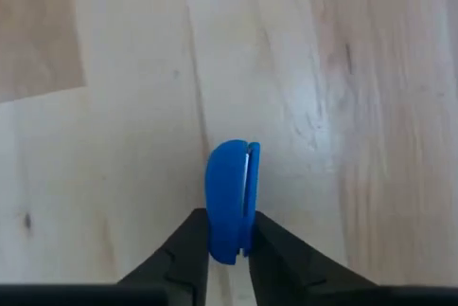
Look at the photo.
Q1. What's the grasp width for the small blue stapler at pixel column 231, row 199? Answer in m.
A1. Approximately 0.016 meters.

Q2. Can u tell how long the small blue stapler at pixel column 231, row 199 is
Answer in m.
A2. Approximately 0.038 meters.

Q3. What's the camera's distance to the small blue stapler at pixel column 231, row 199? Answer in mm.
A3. Approximately 94 millimeters.

